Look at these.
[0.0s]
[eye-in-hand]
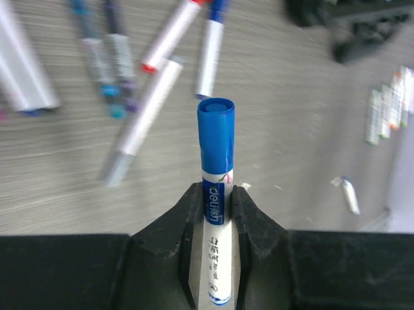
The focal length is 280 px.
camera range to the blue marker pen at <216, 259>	15.1 cm
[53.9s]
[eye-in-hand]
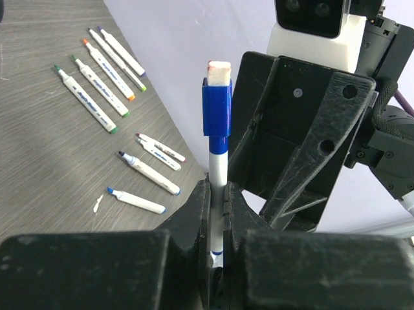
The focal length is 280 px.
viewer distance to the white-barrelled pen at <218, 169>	12.9 cm
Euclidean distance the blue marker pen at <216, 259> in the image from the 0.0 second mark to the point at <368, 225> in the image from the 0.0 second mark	63.4 cm
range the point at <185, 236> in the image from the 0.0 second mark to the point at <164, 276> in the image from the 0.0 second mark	2.7 cm
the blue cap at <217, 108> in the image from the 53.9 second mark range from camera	11.5 cm
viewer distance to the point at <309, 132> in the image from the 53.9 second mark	15.1 cm
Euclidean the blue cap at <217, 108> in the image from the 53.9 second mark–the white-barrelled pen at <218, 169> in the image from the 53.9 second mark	2.9 cm
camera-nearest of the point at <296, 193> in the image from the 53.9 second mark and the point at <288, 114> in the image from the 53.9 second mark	the point at <296, 193> in the image from the 53.9 second mark
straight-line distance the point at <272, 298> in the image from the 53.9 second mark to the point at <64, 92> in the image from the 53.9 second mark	39.6 cm
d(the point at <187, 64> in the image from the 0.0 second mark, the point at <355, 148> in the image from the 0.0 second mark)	39.0 cm
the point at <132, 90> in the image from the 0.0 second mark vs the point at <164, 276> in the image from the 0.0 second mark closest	the point at <164, 276> in the image from the 0.0 second mark
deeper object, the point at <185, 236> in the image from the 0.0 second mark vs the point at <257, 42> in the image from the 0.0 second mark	the point at <257, 42> in the image from the 0.0 second mark
